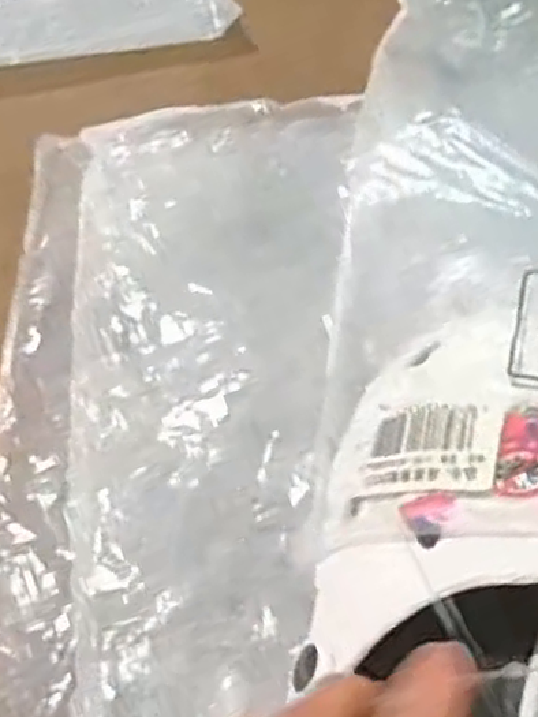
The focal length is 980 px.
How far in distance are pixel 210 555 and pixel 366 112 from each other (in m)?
0.219

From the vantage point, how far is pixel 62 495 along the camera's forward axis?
1.378 ft

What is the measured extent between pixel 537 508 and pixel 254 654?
0.132m

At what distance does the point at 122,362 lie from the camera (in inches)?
17.34

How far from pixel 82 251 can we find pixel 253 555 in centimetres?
16.0

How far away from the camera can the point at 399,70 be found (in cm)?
47.7

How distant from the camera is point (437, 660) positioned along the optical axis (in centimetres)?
25.7

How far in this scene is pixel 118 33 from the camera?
536 mm

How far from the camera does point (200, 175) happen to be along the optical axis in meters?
0.483

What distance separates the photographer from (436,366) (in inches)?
14.90

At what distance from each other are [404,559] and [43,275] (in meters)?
0.235

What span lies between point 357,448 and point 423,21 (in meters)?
0.236

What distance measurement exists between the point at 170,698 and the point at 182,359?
14.1 cm

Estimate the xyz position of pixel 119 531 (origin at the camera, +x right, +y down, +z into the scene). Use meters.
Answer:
(-0.060, 0.070, 0.410)

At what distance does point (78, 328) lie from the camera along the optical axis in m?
0.448

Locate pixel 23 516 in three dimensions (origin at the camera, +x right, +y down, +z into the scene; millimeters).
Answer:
(-99, 65, 418)

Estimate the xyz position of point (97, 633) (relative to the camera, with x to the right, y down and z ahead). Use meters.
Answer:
(-0.065, 0.106, 0.392)

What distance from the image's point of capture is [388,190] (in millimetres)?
452
